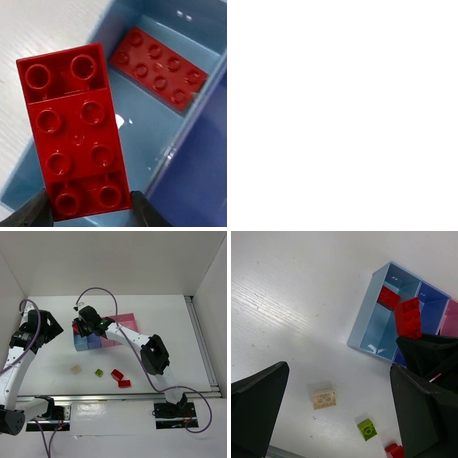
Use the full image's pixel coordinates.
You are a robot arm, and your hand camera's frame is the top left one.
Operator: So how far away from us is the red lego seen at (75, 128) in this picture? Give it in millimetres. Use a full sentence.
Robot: The red lego seen at (75, 128) has a depth from the camera of 130mm.
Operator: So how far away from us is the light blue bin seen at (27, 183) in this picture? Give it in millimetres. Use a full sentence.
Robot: The light blue bin seen at (27, 183) has a depth from the camera of 229mm.
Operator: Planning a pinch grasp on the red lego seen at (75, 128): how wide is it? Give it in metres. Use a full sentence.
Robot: The real width of the red lego seen at (75, 128) is roughly 0.031m.
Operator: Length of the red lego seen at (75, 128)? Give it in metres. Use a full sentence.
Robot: Based on the photo, the length of the red lego seen at (75, 128) is estimated at 0.062m.
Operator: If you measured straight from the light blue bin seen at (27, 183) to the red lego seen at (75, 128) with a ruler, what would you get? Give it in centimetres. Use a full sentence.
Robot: Measured point to point, the light blue bin seen at (27, 183) and the red lego seen at (75, 128) are 11.1cm apart.
